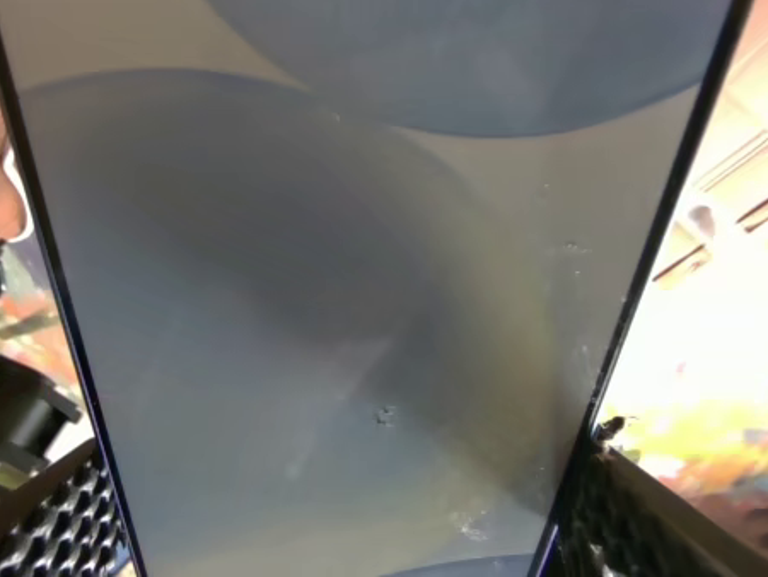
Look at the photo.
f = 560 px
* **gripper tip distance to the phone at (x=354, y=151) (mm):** 57
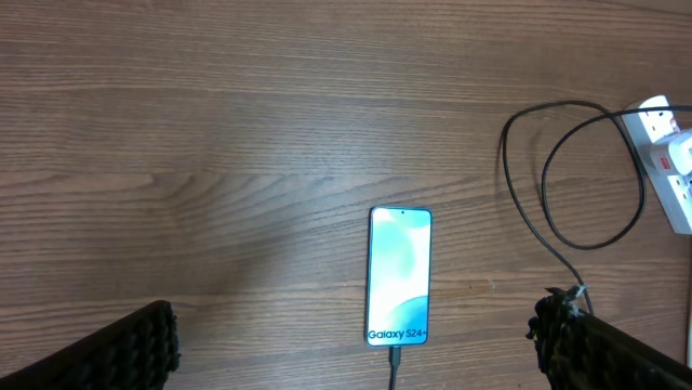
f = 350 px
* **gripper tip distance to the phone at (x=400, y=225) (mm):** 318
